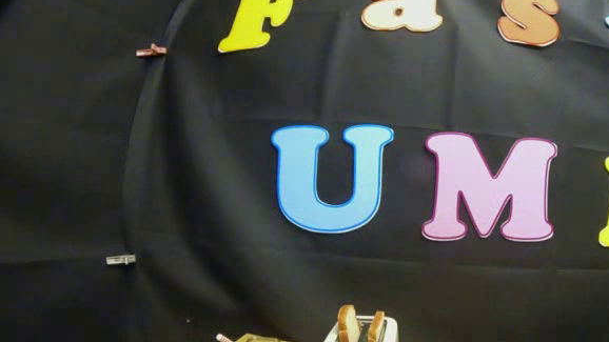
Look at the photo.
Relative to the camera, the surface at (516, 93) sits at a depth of 30.9 inches.
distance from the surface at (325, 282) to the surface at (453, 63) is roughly 29.5 inches
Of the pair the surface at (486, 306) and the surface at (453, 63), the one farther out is the surface at (453, 63).
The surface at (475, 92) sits 32.1 inches from the camera.
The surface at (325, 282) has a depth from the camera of 32.8 inches.
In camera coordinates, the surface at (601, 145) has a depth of 27.2 inches.
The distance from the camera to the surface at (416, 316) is 29.9 inches.
